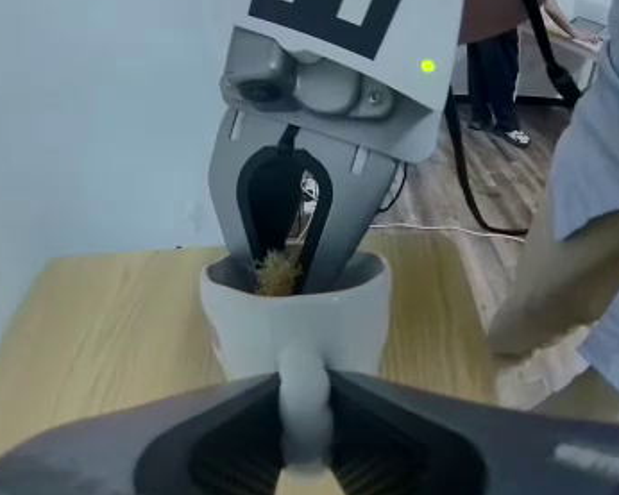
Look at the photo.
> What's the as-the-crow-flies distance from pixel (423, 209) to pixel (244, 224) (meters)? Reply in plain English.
The vector from pixel (423, 209) to pixel (244, 224) has a length of 1.336 metres.
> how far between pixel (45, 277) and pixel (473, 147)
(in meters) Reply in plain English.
Measured point to point, pixel (45, 277) and pixel (473, 147) are 2.171 metres apart.
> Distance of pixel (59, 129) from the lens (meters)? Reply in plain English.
Measured from the camera, pixel (59, 129) is 0.382 metres away.
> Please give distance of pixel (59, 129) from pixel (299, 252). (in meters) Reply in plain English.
The distance from pixel (59, 129) to pixel (299, 252) is 0.586 metres.
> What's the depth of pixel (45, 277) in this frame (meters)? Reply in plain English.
From the lens, pixel (45, 277) is about 0.335 metres away.
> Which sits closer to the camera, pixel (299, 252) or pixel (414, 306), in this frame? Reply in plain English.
Of pixel (299, 252) and pixel (414, 306), nearest the camera position is pixel (299, 252).
